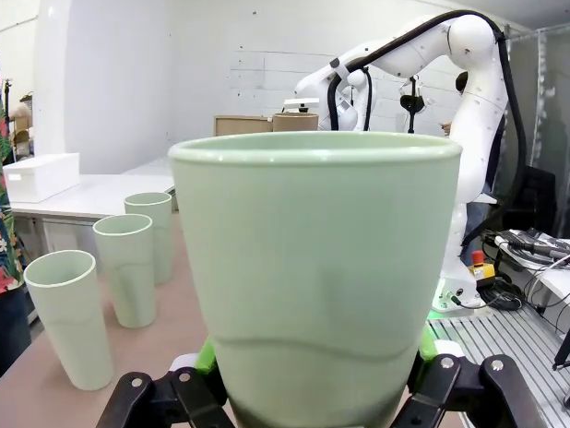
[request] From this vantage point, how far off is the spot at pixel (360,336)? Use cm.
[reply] Estimated at 7.1 centimeters.
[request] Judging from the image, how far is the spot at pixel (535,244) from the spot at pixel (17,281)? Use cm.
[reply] My estimate is 149.6 centimeters.
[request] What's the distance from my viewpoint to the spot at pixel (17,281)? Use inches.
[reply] It's about 22.8 inches away.
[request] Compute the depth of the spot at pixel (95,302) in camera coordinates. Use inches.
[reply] Around 12.5 inches.
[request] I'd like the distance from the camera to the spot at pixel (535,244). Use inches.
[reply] Maybe 35.6 inches.
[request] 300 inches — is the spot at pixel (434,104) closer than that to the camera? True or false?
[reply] True
